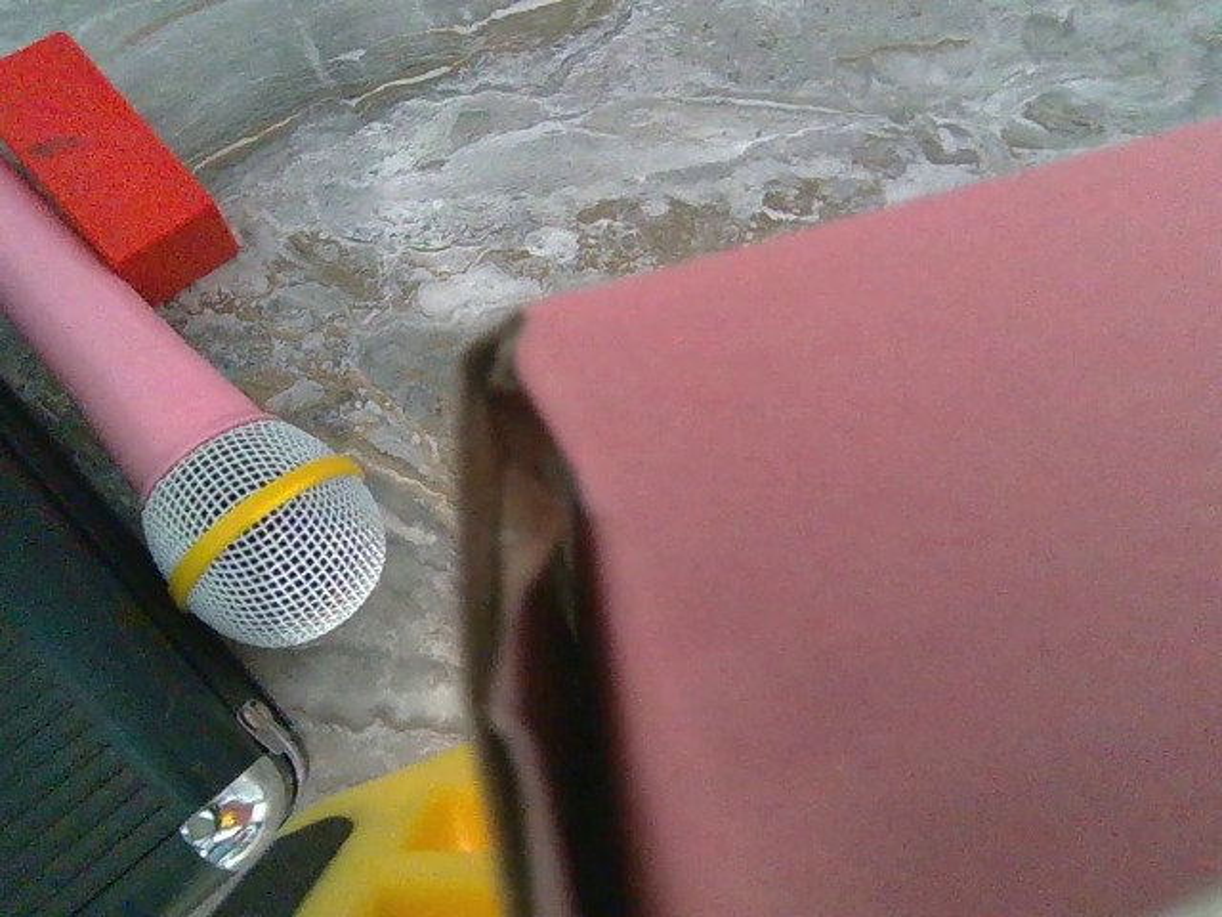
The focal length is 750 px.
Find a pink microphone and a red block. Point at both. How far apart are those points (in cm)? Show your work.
Pink microphone: at (268, 554), depth ≈ 16.6 cm
Red block: at (105, 163), depth ≈ 18.9 cm
Difference across the image ≈ 11.0 cm
Depth difference = 18.9 - 16.6 = 2.3 cm
Total distance = sqrt(difference across the image^2 + depth difference^2) = sqrt(11.0^2 + 2.3^2) = 11.2 cm
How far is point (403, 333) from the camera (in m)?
0.230
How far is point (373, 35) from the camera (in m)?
0.244
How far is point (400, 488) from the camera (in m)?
0.222
